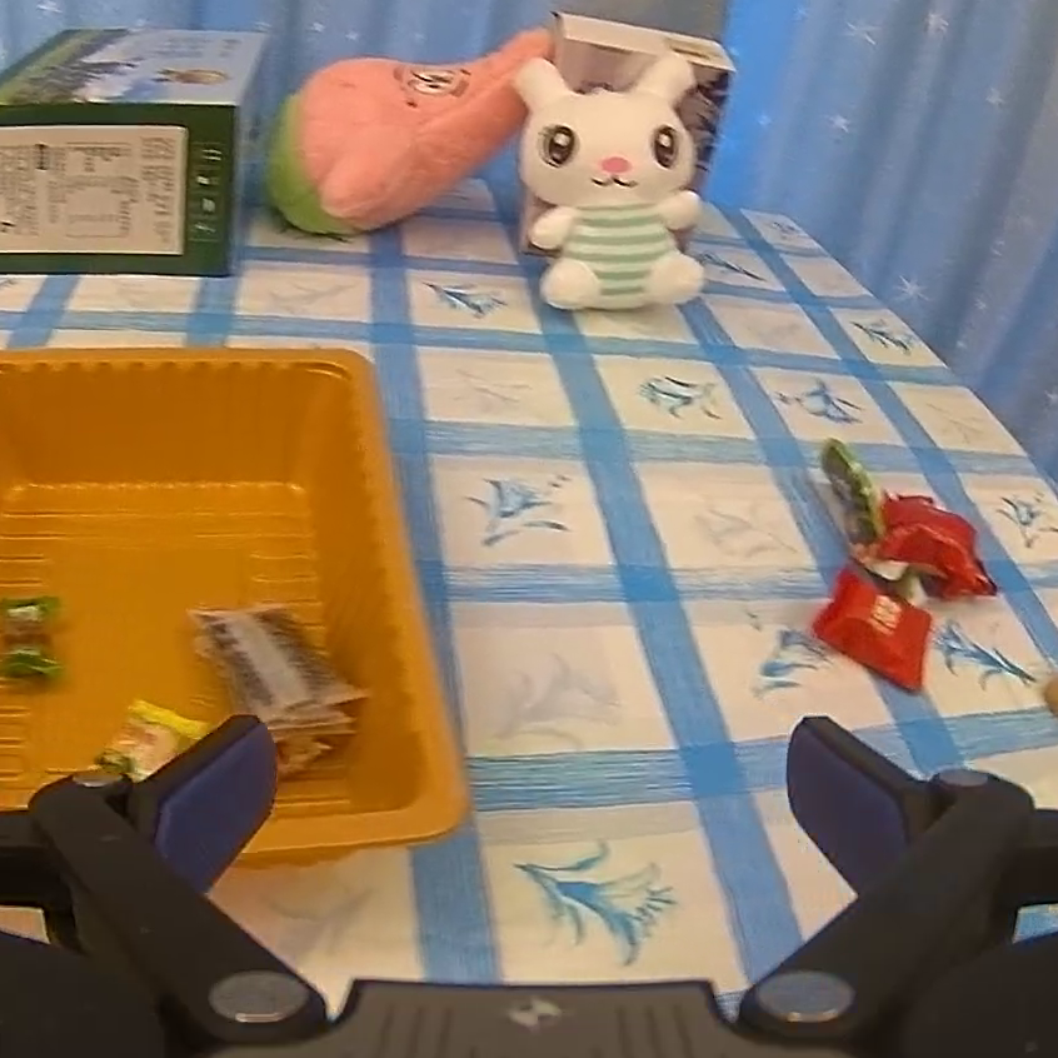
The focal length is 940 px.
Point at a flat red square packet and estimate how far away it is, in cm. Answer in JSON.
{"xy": [872, 632], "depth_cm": 43.5}
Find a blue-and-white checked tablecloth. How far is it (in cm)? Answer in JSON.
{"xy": [594, 574], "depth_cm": 46.5}
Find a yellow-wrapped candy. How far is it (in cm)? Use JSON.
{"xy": [144, 737], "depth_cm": 32.6}
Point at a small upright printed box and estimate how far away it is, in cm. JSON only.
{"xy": [710, 111], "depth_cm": 67.0}
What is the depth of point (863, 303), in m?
0.79
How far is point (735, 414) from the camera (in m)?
0.60
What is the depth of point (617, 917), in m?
0.32
